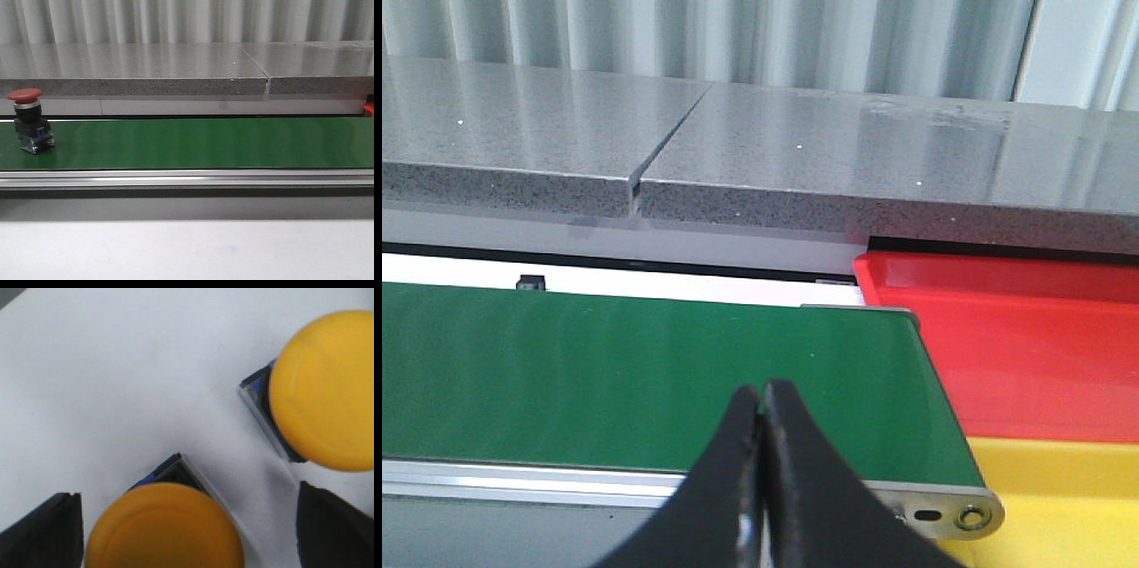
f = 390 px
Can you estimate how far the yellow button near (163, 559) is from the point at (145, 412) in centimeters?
8.6 cm
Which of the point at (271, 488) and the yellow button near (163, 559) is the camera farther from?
the point at (271, 488)
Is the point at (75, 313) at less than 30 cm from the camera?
yes
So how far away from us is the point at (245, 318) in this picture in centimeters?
16.6 cm
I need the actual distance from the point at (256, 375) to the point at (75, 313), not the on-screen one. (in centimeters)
8.3 cm
